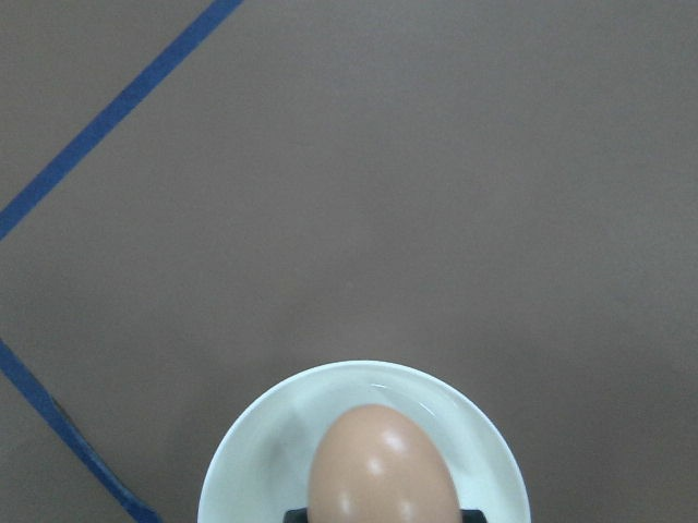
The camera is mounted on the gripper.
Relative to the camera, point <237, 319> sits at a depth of 9.3 inches.
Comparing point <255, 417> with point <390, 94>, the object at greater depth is point <390, 94>.
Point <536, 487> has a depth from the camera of 9.0 inches.
